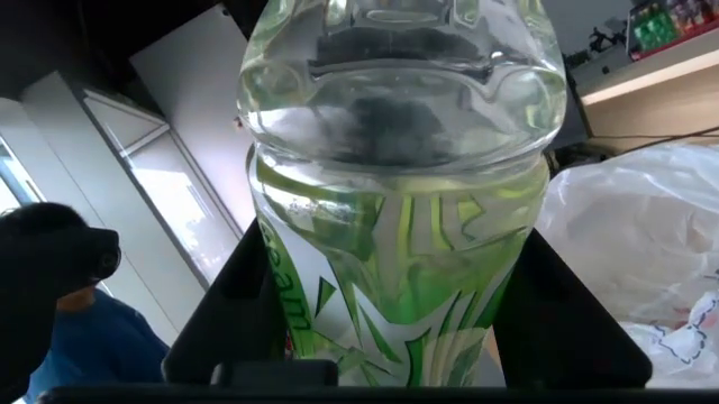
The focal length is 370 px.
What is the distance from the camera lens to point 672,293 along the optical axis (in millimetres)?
399

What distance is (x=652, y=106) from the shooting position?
2.409 ft

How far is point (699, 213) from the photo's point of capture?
0.393 metres

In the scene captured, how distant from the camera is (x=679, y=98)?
0.673 meters

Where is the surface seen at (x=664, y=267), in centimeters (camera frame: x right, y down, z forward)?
(36.7, 7.8, 43.0)

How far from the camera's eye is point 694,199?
38.7cm

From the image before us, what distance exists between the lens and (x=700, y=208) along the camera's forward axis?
0.389 meters

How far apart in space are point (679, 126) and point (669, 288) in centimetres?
47.2

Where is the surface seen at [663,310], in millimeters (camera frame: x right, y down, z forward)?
(329, 116, 388)

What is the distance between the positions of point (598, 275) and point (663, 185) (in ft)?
0.422

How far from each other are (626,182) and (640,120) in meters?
0.464

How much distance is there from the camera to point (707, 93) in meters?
0.624

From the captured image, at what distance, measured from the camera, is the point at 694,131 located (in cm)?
67.9

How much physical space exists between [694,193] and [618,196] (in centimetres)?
7.2

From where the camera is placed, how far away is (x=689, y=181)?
1.280ft

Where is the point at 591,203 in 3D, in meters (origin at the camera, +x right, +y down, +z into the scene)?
(0.297, 0.001, 0.458)
